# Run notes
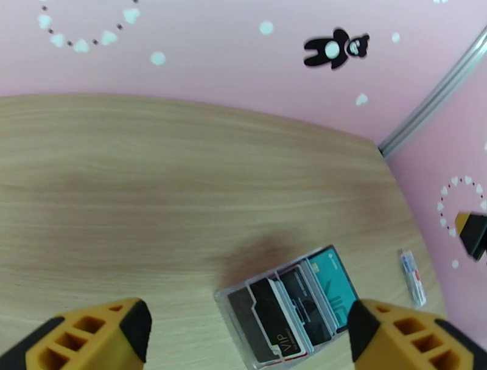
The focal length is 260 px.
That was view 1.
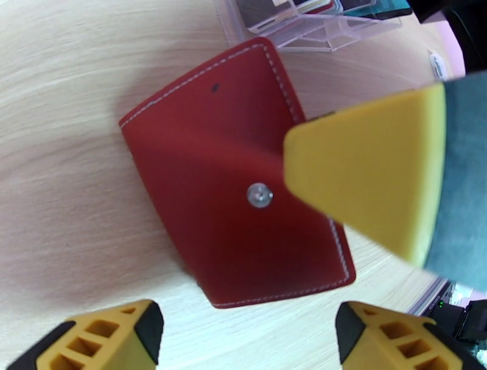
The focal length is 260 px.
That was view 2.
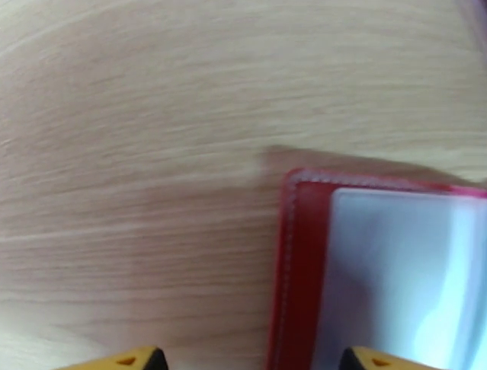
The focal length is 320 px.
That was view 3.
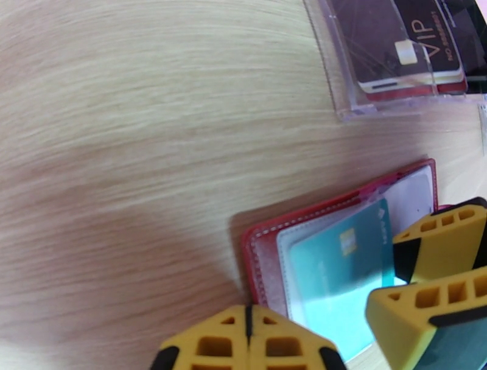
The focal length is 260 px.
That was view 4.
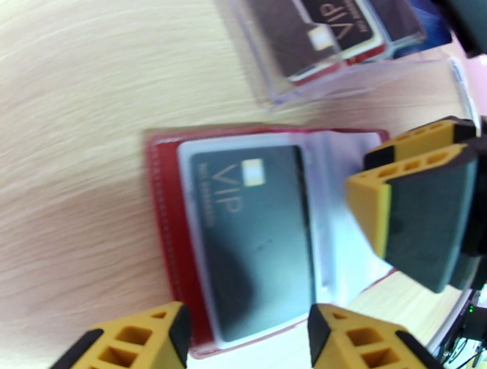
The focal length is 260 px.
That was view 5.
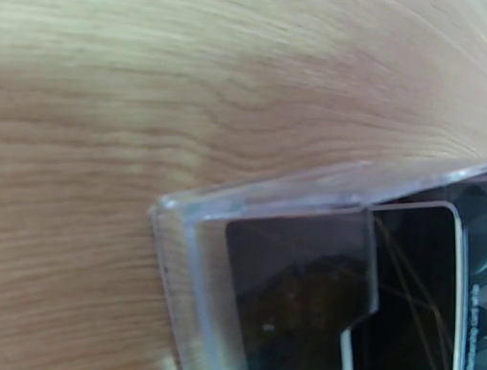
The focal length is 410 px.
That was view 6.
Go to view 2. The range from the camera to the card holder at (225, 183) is 10 cm.
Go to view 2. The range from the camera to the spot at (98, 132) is 11 cm.
